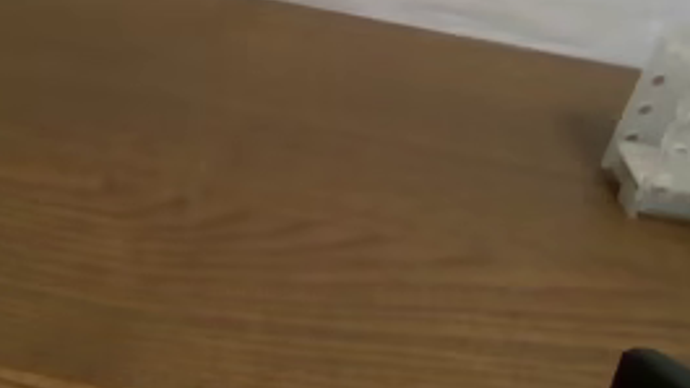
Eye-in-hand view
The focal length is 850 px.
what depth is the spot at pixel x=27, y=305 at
12.9 inches
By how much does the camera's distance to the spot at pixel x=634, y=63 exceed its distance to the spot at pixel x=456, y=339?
10.9 inches
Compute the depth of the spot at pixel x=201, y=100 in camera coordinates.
19.1 inches
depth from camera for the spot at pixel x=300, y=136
18.8 inches
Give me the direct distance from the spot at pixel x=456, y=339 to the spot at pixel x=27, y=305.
7.0 inches
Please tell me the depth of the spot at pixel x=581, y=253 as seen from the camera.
17.7 inches
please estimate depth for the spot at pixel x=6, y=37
19.2 inches
